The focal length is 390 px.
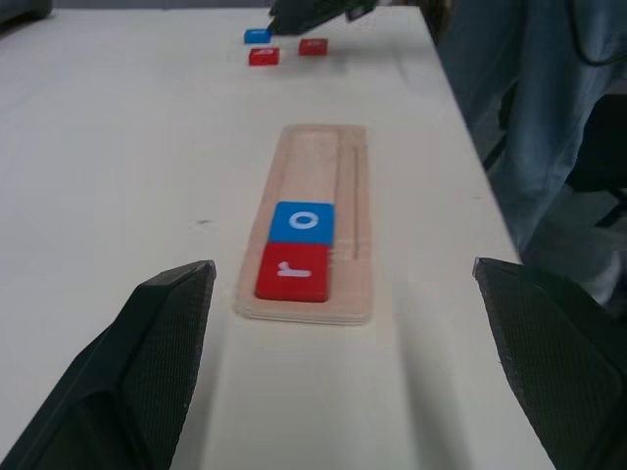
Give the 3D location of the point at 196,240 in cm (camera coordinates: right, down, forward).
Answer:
(-6.1, 0.2, 20.1)

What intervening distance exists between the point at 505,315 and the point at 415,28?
0.503m

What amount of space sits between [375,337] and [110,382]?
0.375ft

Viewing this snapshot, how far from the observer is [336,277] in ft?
0.567

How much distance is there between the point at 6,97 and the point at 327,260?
353 mm

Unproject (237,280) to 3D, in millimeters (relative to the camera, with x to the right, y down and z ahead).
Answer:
(-36, 20, 180)

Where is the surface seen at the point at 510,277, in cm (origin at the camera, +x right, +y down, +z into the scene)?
(4.4, 0.9, 8.6)

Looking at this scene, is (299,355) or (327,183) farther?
(327,183)

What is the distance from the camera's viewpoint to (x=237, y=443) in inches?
4.98

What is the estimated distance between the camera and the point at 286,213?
200mm

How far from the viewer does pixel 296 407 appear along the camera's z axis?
0.135m

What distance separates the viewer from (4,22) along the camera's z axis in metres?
0.519

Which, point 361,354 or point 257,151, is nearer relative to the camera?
point 361,354

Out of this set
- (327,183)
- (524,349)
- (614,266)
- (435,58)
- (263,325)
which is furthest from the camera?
(435,58)

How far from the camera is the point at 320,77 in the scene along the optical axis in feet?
1.173

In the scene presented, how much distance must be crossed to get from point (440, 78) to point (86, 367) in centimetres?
37.3

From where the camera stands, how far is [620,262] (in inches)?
12.30

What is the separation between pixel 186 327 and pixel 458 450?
3.87 inches

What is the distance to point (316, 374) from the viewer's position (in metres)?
0.145

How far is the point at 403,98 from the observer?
0.323 meters

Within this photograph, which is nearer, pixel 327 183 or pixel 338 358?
pixel 338 358

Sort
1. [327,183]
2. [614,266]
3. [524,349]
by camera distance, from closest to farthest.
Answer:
[524,349] → [327,183] → [614,266]

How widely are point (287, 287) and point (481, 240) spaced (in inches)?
4.13
